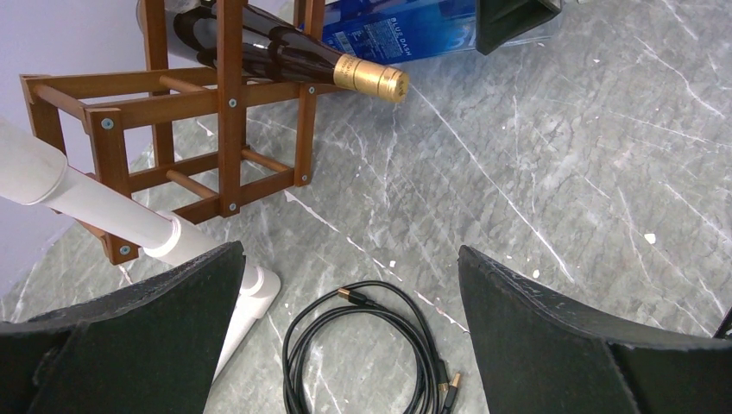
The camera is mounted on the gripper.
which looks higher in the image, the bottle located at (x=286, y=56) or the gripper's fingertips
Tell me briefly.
In the image, the bottle located at (x=286, y=56) appears higher than the gripper's fingertips.
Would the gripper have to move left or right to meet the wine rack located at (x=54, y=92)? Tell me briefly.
I'd say left.
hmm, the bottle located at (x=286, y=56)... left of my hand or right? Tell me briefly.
Left, no doubt.
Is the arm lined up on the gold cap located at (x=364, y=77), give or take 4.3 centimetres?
nope
